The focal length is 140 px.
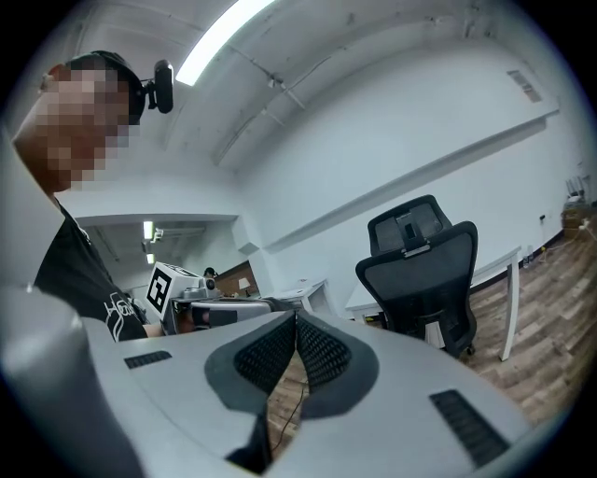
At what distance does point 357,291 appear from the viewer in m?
0.889

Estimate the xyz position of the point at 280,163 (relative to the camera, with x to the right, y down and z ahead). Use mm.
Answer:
(-254, -1069, 1861)

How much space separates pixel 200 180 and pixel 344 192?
204.7cm

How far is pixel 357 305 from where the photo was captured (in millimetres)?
682

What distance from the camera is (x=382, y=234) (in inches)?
20.12

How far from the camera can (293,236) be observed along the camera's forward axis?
2.003 meters

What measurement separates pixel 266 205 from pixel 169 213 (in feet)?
4.323

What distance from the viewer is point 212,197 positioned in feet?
6.199

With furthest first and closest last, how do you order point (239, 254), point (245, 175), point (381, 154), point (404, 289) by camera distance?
1. point (239, 254)
2. point (245, 175)
3. point (381, 154)
4. point (404, 289)

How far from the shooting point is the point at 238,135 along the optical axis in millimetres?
1720

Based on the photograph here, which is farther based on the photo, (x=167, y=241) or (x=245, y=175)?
(x=167, y=241)

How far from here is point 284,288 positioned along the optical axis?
206.7 centimetres

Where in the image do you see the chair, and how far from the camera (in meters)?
[420,272], 0.431 meters

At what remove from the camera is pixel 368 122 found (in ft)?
3.843

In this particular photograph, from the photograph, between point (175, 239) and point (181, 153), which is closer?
point (181, 153)

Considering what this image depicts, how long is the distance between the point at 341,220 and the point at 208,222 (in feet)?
11.091

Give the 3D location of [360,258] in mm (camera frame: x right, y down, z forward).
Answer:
(720, 224, 1539)

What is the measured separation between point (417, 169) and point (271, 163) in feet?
6.039
